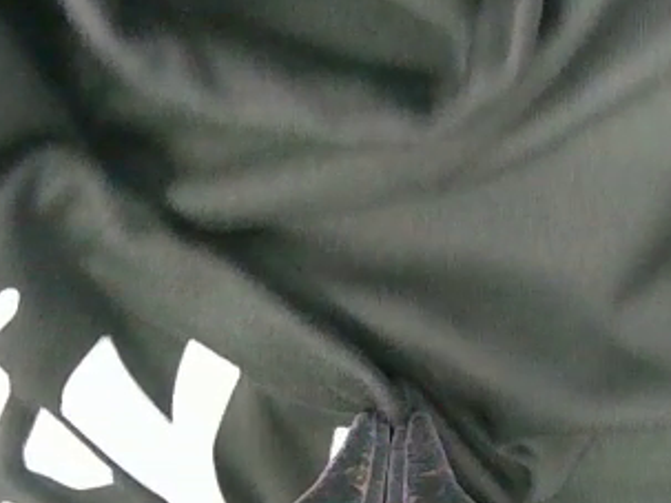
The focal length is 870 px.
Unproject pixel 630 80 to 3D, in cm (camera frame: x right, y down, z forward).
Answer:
(4.3, -2.5, 12.4)

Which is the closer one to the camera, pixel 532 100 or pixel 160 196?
pixel 532 100

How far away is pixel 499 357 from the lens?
141mm

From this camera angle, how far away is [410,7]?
0.126 m

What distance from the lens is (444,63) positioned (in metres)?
0.131

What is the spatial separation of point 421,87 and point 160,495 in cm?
9.2

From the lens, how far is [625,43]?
0.123 meters

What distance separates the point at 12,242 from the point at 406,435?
75mm

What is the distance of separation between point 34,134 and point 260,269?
0.042 m

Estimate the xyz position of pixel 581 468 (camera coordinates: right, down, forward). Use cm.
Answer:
(4.3, 3.8, 14.6)

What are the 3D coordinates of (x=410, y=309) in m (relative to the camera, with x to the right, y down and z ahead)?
(0.013, 0.010, 0.143)

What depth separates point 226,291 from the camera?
14.9 centimetres

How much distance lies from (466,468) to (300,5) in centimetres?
7.9

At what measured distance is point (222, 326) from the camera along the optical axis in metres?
0.152

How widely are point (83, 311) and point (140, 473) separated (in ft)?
0.108

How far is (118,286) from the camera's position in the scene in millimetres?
156

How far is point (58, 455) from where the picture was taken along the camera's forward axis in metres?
0.168

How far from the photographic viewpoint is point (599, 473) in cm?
14.5

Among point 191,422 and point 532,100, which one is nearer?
point 532,100

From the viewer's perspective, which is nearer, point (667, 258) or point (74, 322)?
point (667, 258)
